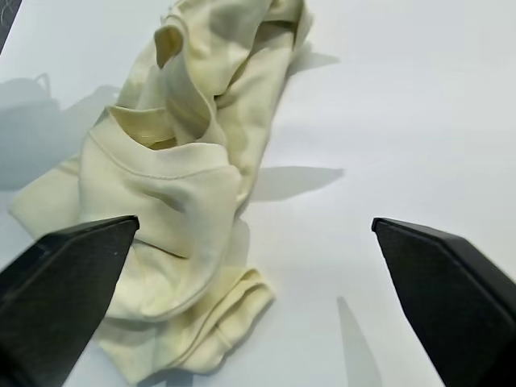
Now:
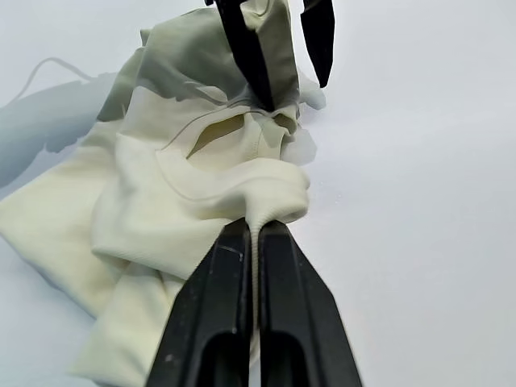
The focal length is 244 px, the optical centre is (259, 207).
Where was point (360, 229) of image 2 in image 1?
[384, 289]
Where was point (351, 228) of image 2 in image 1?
[373, 286]
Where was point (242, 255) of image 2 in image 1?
on the gripper
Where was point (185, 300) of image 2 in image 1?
on the gripper
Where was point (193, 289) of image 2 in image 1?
on the gripper
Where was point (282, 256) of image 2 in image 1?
on the gripper
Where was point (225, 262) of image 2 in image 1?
on the gripper
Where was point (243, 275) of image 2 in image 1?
on the gripper
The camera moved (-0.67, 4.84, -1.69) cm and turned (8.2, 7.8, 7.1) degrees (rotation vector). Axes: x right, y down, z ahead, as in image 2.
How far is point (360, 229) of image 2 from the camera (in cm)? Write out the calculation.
Match in image 1: (384, 289)
Lens distortion: small
Without the rotation = (384, 289) rotated by (-8.2, -7.8, -7.1) degrees = (361, 309)
Parallax in y = 309 - 229 = 80 px
Pixels from centre = 309 - 207 = 102 px
Depth = (focal length * move down - pixels from centre * move ahead) / parallax = (244 * 4.84 - 102 * (-1.69)) / 80 = (1180.96 - (-172.38)) / 80 = 1353.34 / 80 = 16.9 cm
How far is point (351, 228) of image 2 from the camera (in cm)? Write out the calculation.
Match in image 1: (373, 286)
Lens distortion: small
Without the rotation = (373, 286) rotated by (-8.2, -7.8, -7.1) degrees = (350, 308)
Parallax in y = 308 - 228 = 80 px
Pixels from centre = 308 - 207 = 101 px
Depth = (focal length * move down - pixels from centre * move ahead) / parallax = (244 * 4.84 - 101 * (-1.69)) / 80 = (1180.96 - (-170.69)) / 80 = 1351.65 / 80 = 16.9 cm
